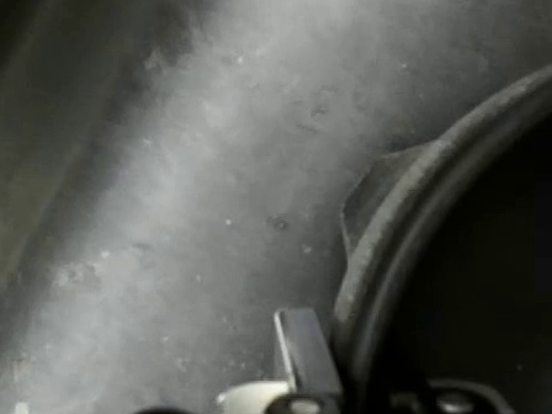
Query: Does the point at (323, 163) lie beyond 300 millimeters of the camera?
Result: no
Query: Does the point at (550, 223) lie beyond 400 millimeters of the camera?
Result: no
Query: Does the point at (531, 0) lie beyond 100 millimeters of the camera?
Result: yes
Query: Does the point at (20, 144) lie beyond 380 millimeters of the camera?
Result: no
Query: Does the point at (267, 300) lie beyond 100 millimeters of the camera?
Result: yes
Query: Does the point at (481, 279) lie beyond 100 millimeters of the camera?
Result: yes
